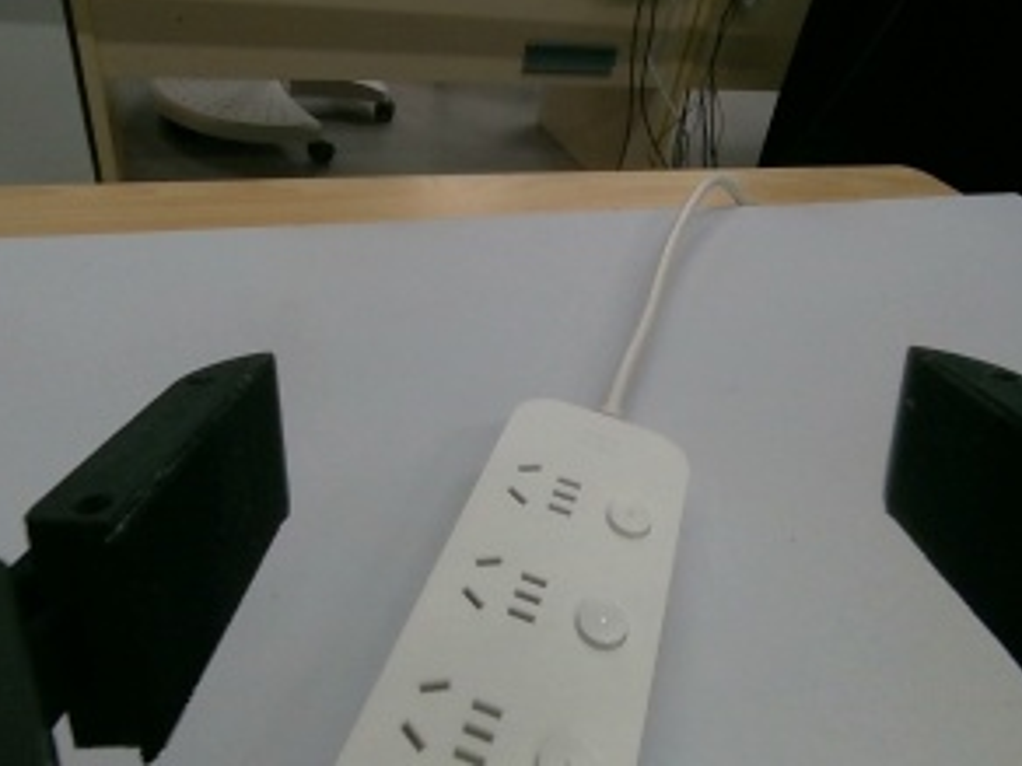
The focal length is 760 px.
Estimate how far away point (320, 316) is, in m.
0.357
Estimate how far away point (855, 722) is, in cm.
23.6
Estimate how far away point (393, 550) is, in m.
0.260
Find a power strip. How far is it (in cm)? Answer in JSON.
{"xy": [516, 676], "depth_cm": 19.8}
